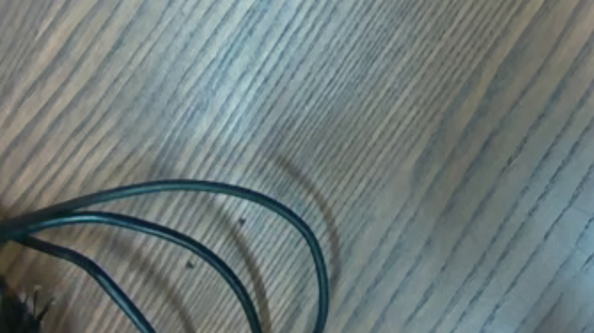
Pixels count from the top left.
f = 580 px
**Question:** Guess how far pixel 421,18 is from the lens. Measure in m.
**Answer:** 0.231 m

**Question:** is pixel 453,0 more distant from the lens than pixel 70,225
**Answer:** no

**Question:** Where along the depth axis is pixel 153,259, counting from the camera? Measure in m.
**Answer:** 0.265 m

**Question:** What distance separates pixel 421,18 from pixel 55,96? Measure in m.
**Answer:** 0.162 m

